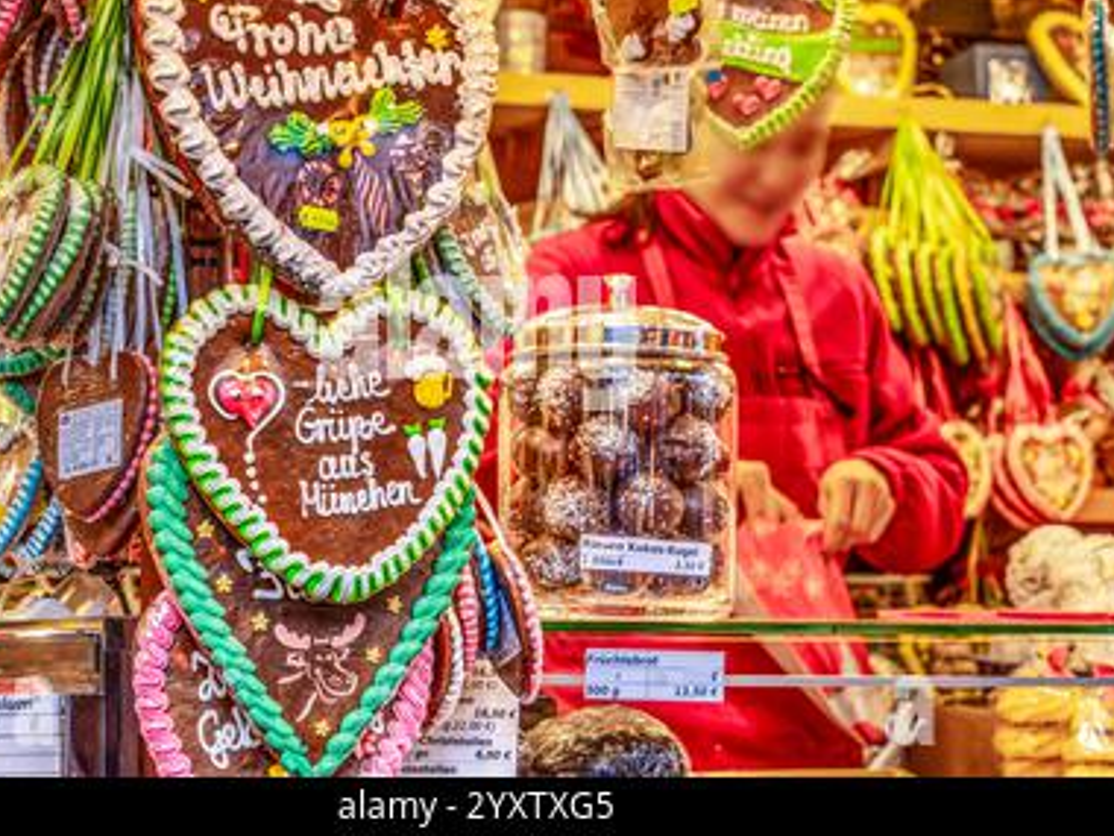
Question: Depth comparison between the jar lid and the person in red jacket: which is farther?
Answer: person in red jacket

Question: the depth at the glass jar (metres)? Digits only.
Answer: 2.68

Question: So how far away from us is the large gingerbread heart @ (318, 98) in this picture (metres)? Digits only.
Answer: 2.32

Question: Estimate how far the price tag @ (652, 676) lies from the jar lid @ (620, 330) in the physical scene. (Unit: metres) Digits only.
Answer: 0.34

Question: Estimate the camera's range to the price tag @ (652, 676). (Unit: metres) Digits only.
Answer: 2.55

